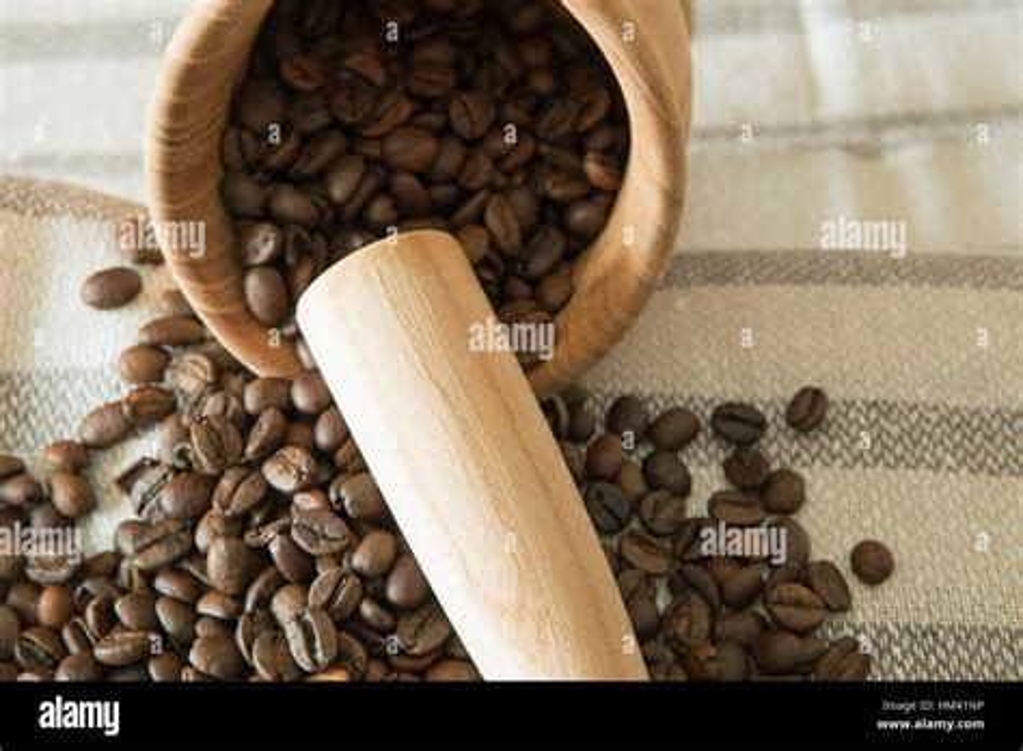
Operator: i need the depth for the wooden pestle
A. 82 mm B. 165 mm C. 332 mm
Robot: C
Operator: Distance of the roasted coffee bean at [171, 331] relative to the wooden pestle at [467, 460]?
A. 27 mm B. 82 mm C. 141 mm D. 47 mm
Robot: B
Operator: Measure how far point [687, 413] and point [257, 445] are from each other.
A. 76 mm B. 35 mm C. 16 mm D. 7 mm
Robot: A
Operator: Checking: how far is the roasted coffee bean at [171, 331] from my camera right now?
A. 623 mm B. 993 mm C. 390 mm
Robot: C
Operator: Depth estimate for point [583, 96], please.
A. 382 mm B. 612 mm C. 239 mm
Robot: A
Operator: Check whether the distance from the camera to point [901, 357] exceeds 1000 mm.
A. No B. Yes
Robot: A
